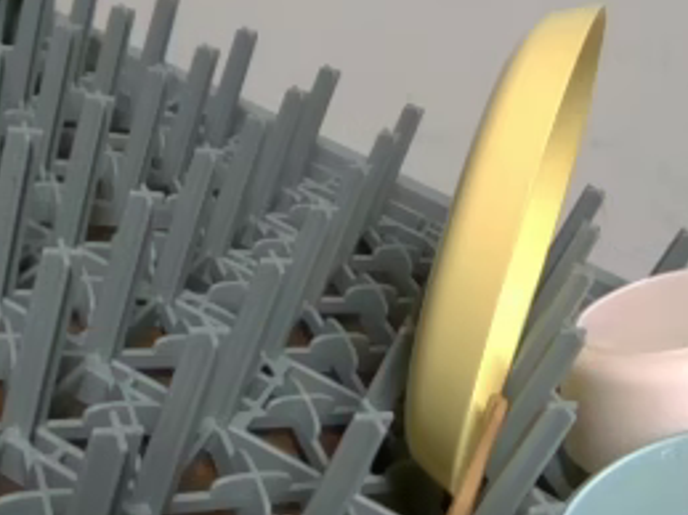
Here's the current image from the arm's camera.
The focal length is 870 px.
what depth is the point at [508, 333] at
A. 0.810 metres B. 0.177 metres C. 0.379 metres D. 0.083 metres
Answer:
C.
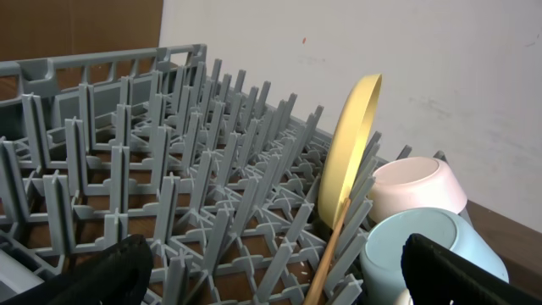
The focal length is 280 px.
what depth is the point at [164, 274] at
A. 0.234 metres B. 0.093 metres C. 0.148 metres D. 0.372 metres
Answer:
A.
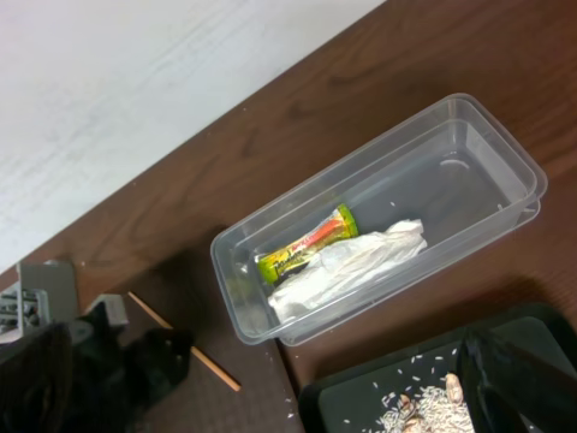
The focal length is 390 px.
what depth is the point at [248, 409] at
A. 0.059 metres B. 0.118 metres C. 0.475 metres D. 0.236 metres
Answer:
C.
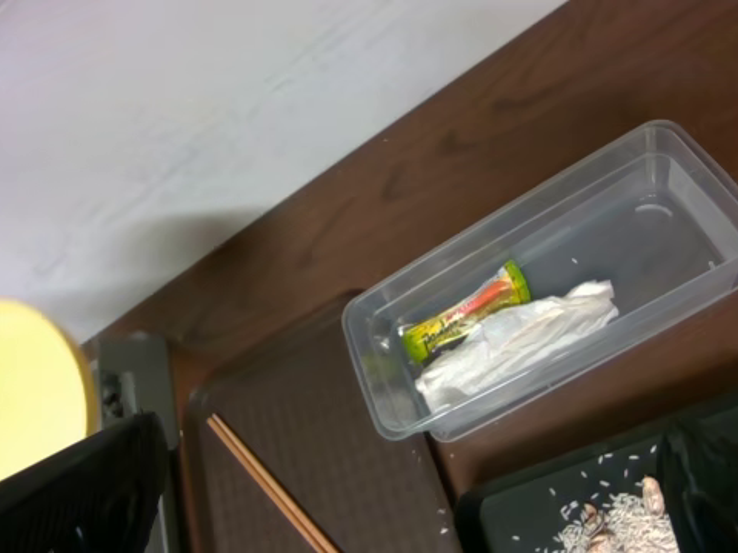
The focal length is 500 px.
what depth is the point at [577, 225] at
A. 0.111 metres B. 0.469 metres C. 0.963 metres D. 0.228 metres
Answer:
B.
